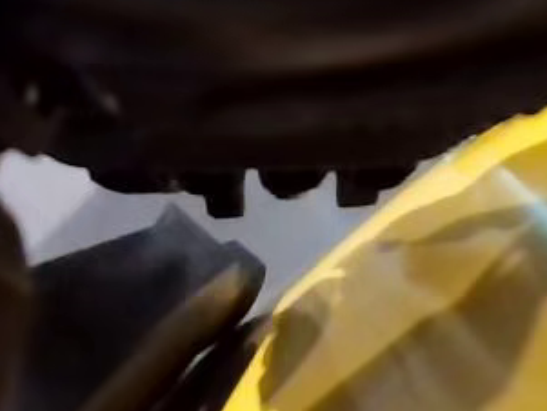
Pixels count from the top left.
Looking at this photo, what's the depth of the spot at (491, 277)? (Unit: cm)
7.4
Would you say the spot at (369, 400) lies more than 3 cm from where the camera is?
Yes.
what is distance of the spot at (502, 275) to the camera
(Unit: cm)
7.3
